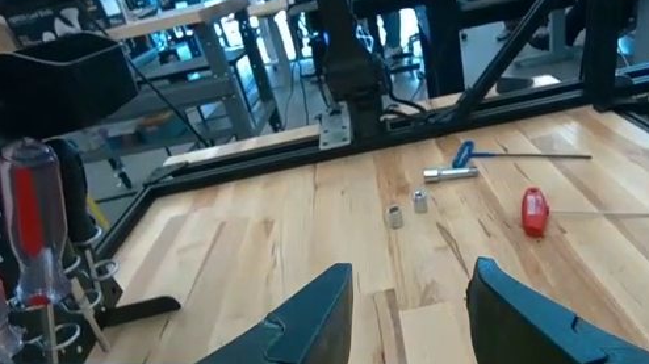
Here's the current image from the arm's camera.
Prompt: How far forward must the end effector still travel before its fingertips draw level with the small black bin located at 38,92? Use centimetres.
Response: ~17.1 cm

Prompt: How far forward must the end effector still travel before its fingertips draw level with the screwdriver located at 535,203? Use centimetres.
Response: ~32.3 cm

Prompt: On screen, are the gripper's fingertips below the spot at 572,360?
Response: no

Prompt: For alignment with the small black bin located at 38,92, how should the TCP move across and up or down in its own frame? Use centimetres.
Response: left by 21.9 cm, up by 3.4 cm

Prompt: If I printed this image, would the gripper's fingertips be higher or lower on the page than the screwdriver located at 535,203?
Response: lower

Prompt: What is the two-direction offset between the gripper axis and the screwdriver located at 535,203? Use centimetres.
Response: right by 15.4 cm, down by 9.1 cm

